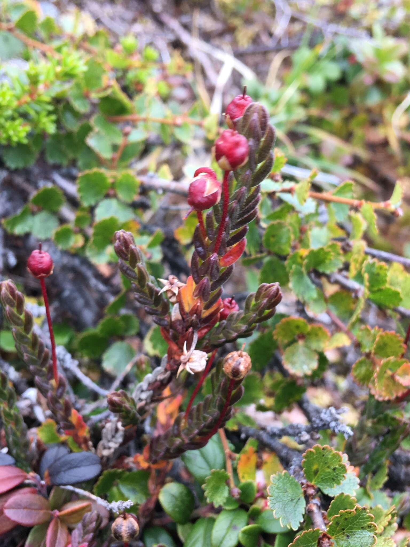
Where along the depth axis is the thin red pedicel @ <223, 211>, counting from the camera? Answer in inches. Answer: About 2.7 in.
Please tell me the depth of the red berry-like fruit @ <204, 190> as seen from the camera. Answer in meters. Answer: About 0.069 m.
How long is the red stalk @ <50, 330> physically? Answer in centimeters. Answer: About 1.6 cm.
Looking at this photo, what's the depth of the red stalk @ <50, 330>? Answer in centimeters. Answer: About 8.6 cm.
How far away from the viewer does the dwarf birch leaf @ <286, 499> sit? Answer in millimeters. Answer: About 82 mm.
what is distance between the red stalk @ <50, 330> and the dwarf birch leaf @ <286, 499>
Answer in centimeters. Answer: About 4.2 cm.
